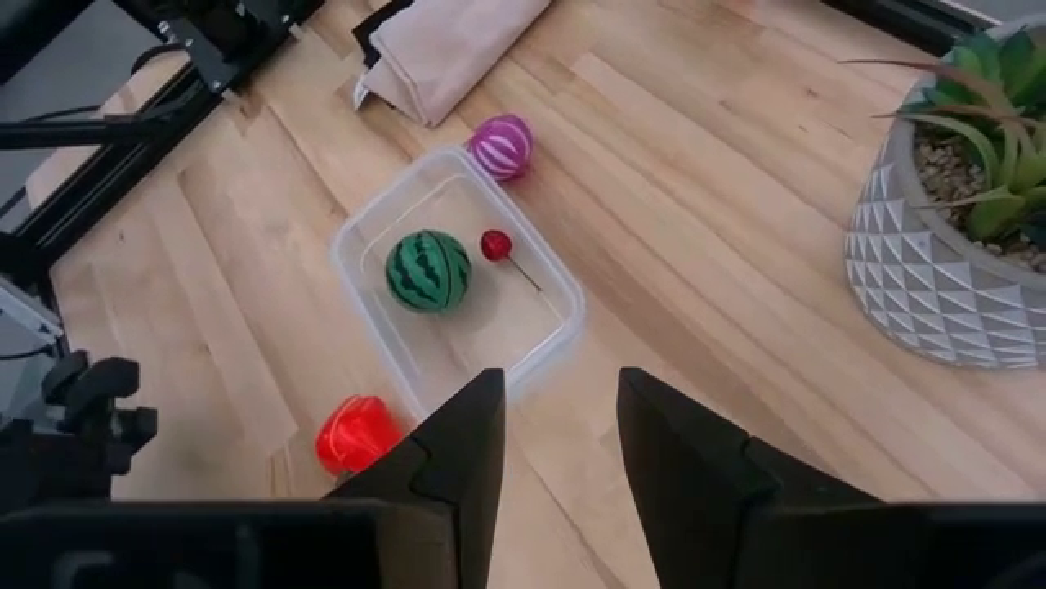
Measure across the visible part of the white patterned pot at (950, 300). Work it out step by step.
Real size ≈ 11.9 cm
Edge pixels: (862, 189), (1019, 367)
Size in pixels = √((1019 - 862)² + (367 - 189)²) = 237 px
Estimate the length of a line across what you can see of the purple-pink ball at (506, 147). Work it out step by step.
Real size ≈ 4.6 cm
Edge pixels: (482, 123), (525, 166)
Size in pixels = √((525 - 482)² + (166 - 123)²) = 61 px
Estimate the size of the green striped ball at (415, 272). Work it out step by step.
Real size ≈ 5.8 cm
Edge pixels: (386, 272), (469, 272)
Size in pixels = 469 - 386 = 83 px
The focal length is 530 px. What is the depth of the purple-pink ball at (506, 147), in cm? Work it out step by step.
Distance = focal length · real size / size in pixels = 530 · 4.6 / 61 = 40.0 cm
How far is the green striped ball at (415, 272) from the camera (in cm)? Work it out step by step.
Distance = focal length · real size / size in pixels = 530 · 5.8 / 83 = 37.0 cm
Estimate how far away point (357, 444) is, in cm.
35.1
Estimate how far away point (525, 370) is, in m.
0.376
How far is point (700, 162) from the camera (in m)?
0.388
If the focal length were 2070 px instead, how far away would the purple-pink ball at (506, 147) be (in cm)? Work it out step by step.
Distance = focal length · real size / size in pixels = 2070 · 4.6 / 61 = 156.1 cm
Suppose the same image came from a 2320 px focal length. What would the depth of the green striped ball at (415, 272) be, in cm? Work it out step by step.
Distance = focal length · real size / size in pixels = 2320 · 5.8 / 83 = 162.1 cm
